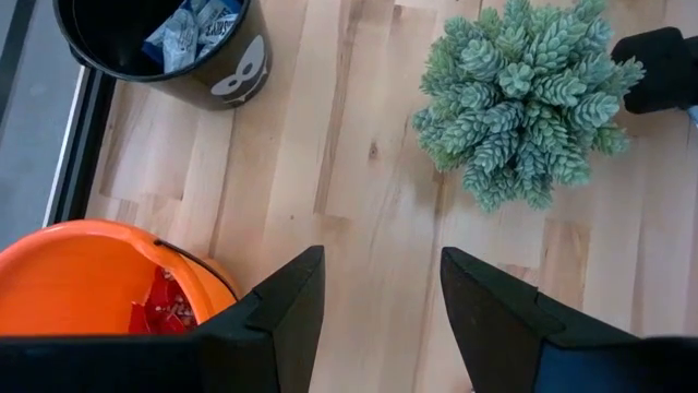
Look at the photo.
**Question:** distance camera point (x=611, y=84)
Give it in mm.
**Answer:** about 215 mm

**Question:** distance camera point (x=44, y=331)
Give it in mm.
**Answer:** about 258 mm

**Question:** distance camera point (x=214, y=223)
Give it in mm.
**Answer:** about 347 mm

**Question:** distance camera point (x=469, y=75)
Give it in mm.
**Answer:** about 243 mm

